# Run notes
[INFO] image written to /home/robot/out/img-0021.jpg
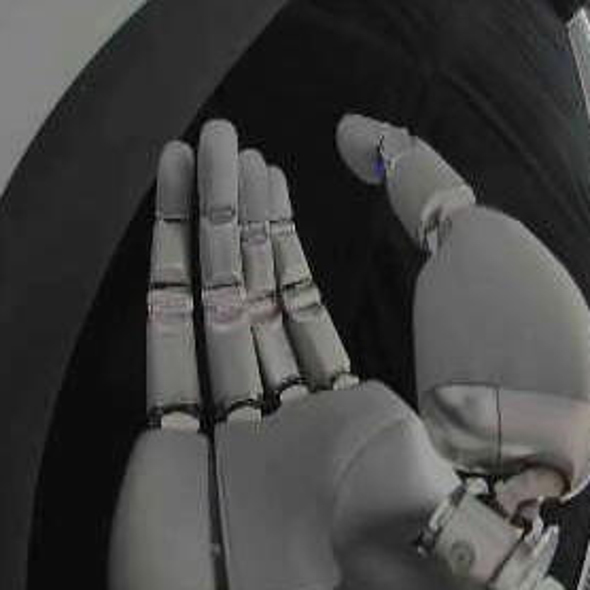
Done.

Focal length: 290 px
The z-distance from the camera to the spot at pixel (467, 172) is sixty-three centimetres.
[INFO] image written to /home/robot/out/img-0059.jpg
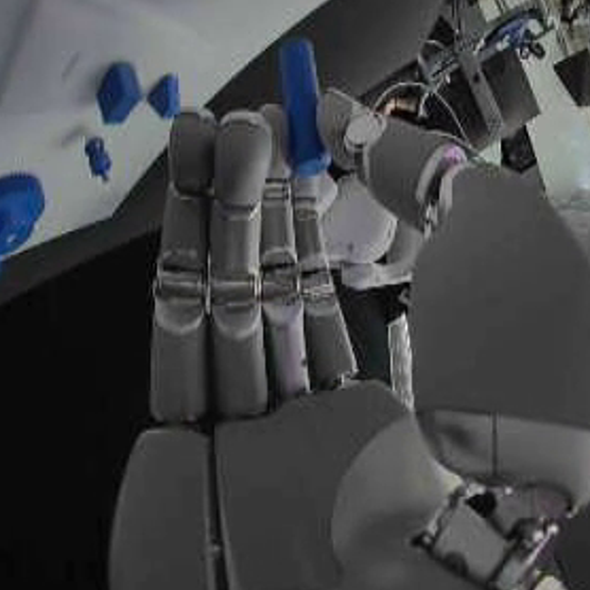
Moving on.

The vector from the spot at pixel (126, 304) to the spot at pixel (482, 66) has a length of one hundred forty-seven centimetres.
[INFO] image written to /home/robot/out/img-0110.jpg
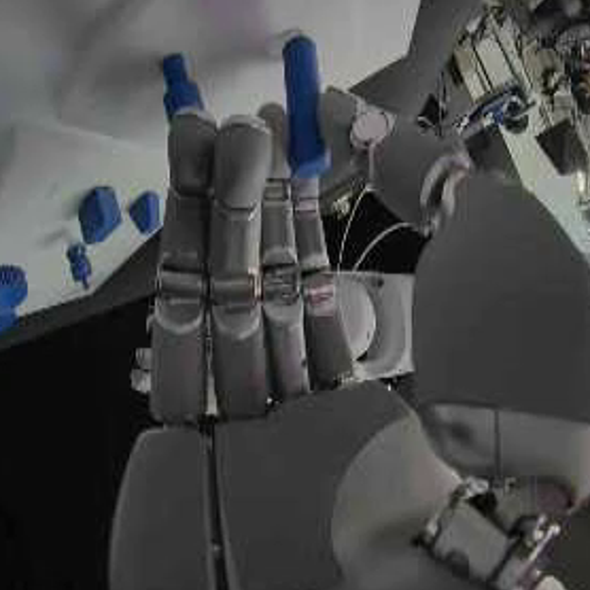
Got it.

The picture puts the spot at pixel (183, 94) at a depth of eight centimetres.
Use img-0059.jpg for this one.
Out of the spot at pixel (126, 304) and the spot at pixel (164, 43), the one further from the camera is the spot at pixel (126, 304).
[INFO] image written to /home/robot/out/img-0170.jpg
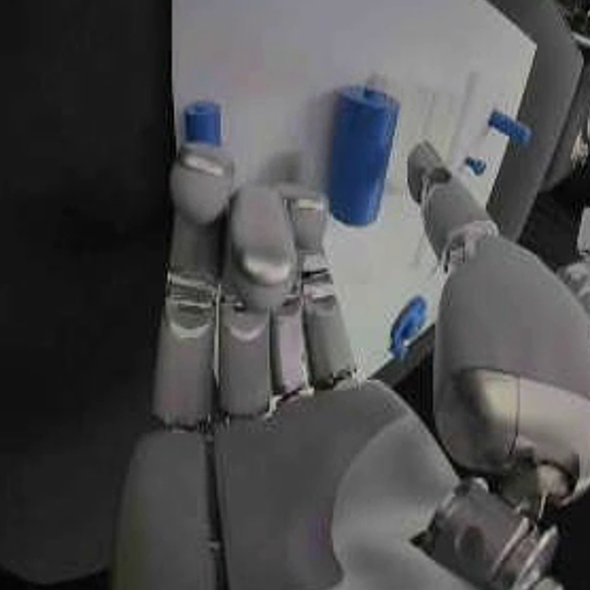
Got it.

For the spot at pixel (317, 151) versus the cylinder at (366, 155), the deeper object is the spot at pixel (317, 151).
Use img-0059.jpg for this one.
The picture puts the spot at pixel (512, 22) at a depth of sixty-eight centimetres.
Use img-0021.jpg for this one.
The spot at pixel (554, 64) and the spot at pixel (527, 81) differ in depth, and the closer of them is the spot at pixel (527, 81).
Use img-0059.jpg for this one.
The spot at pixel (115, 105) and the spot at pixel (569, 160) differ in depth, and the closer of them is the spot at pixel (115, 105).
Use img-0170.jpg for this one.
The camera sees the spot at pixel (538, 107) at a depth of twenty-seven centimetres.
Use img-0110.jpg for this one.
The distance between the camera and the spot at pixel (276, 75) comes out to thirteen centimetres.
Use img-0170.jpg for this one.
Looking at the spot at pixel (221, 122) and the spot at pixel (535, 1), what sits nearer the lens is the spot at pixel (221, 122).
